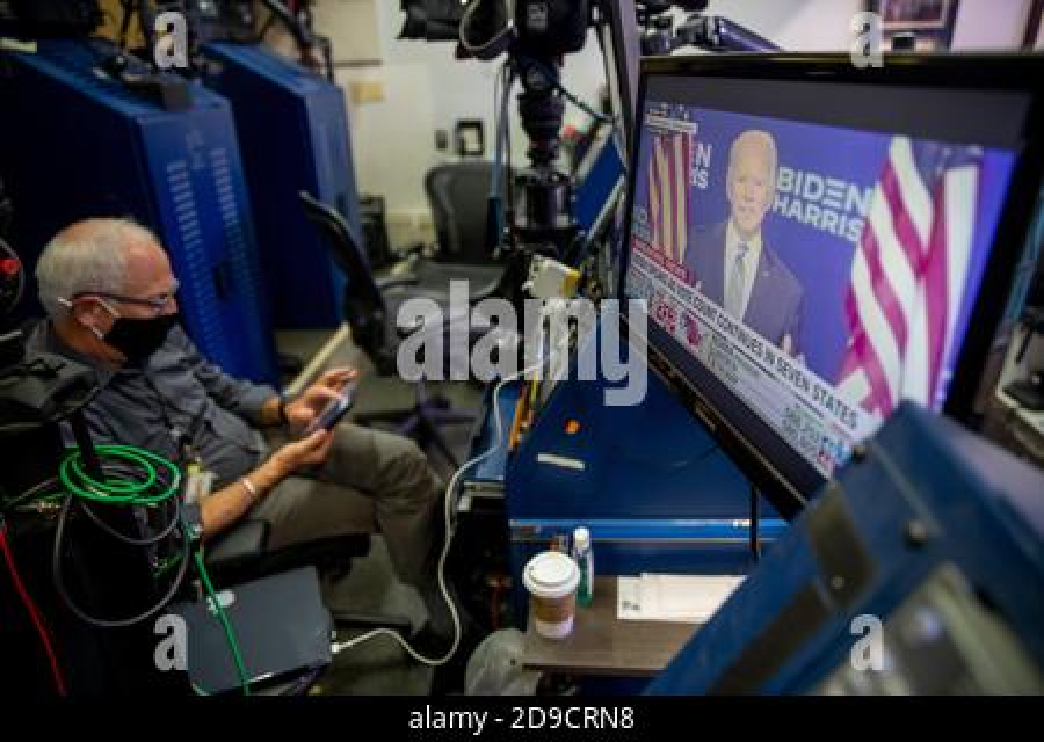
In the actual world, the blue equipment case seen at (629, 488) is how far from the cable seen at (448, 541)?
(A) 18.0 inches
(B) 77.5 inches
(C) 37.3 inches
A

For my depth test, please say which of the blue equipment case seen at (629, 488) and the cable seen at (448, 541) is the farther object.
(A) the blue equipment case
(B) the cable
B

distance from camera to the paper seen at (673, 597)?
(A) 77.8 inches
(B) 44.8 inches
B

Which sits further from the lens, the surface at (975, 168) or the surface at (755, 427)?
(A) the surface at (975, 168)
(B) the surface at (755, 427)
B

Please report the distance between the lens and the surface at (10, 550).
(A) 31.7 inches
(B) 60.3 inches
A

